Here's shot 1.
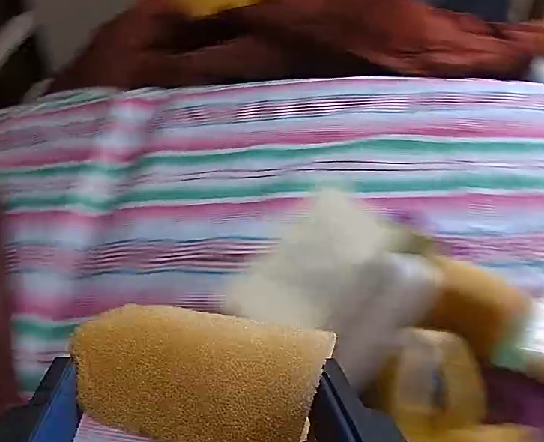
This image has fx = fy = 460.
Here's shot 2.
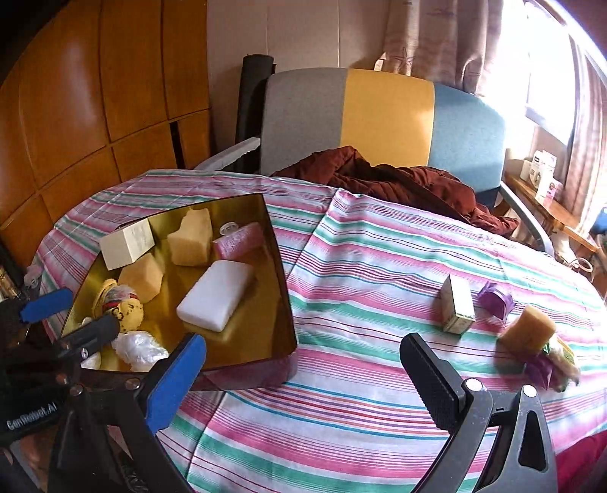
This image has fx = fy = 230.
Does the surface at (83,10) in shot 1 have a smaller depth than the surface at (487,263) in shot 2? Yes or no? No
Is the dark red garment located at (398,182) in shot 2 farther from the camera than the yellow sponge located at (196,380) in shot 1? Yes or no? Yes
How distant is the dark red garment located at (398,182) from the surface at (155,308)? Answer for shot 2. 58.1 cm
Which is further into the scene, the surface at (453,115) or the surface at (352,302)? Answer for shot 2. The surface at (453,115)
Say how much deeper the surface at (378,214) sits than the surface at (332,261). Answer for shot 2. 8.8 cm
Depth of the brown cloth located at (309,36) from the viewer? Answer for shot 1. 53.9 cm
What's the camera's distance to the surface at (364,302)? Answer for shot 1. 21.6 cm
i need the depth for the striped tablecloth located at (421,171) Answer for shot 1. 37.8 cm
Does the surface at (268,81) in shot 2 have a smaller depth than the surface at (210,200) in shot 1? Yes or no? No
